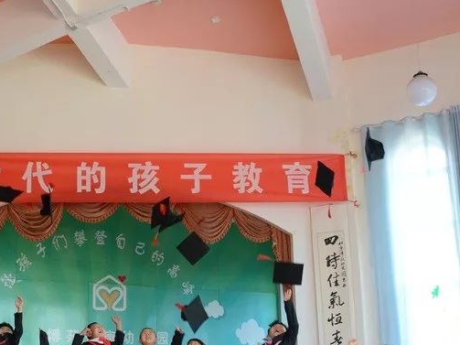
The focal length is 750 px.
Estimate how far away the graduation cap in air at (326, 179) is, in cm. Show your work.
Endpoints: (318, 160), (330, 197)
Actual span ~ 40.6 cm
Span in the image = sqrt((330 - 318)**2 + (197 - 160)**2) = 39 px
Distance from the camera = focal length * actual span / span in the image = 750 * 40.6 / 39 = 780.8 cm
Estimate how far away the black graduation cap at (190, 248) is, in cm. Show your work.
Endpoints: (184, 238), (202, 257)
Actual span ~ 24.3 cm
Span in the image = sqrt((202 - 184)**2 + (257 - 238)**2) = 26 px
Distance from the camera = focal length * actual span / span in the image = 750 * 24.3 / 26 = 701.0 cm
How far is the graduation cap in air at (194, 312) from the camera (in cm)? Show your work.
Endpoints: (183, 305), (199, 328)
Actual span ~ 22.7 cm
Span in the image = sqrt((199 - 183)**2 + (328 - 305)**2) = 28 px
Distance from the camera = focal length * actual span / span in the image = 750 * 22.7 / 28 = 608.0 cm
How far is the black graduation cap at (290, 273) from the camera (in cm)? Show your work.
Endpoints: (272, 273), (303, 273)
Actual span ~ 24.5 cm
Span in the image = 303 - 272 = 31 px
Distance from the camera = focal length * actual span / span in the image = 750 * 24.5 / 31 = 592.7 cm
